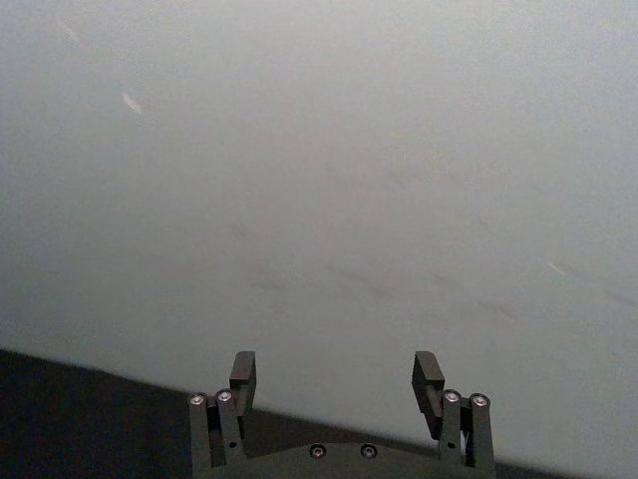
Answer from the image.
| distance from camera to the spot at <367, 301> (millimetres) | 414 |
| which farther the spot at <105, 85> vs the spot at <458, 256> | spot at <105, 85> |
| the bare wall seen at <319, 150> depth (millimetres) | 393 |
